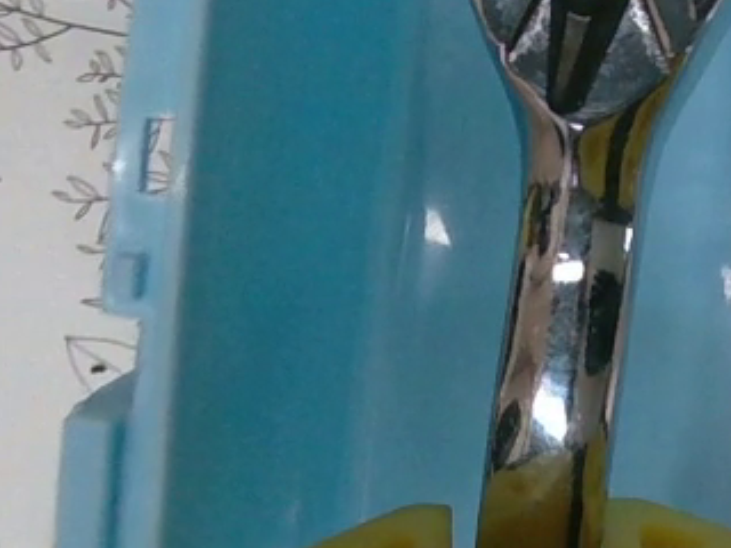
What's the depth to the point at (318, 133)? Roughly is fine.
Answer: I'd estimate 0.12 m.
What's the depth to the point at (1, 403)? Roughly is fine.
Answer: I'd estimate 0.18 m.
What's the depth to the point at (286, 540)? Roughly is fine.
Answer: I'd estimate 0.13 m.
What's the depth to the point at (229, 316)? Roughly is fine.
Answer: I'd estimate 0.10 m.
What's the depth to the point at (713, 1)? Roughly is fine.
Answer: I'd estimate 0.07 m.
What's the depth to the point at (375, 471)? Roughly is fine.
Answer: I'd estimate 0.16 m.
